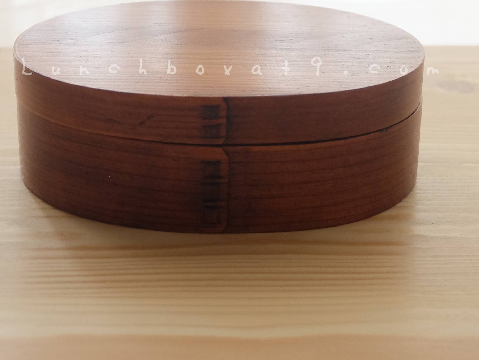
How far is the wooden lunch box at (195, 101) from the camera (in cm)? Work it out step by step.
Edge pixels: (16, 109), (420, 109)
Physical size ≈ 18.0 cm
Size in pixels = 420 - 16 = 404 px
Focal length ≈ 1080 px
Depth = focal length * physical size / size in pixels = 1080 * 18.0 / 404 = 48.1 cm
